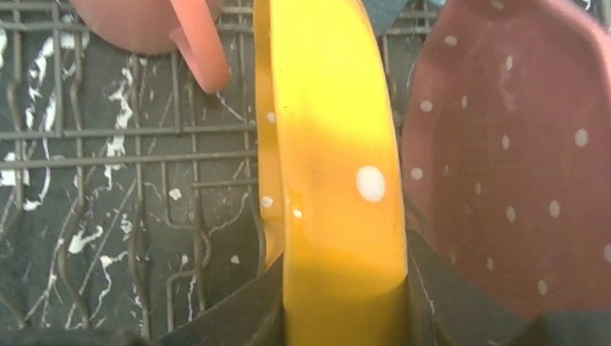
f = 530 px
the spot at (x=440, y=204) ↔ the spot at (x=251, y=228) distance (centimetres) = 11
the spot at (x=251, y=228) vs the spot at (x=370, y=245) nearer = spot at (x=370, y=245)
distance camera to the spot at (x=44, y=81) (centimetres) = 30
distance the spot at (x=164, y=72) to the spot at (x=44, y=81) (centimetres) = 6
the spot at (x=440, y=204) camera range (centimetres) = 29
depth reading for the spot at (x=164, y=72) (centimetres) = 31
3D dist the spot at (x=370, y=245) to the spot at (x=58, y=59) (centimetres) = 25
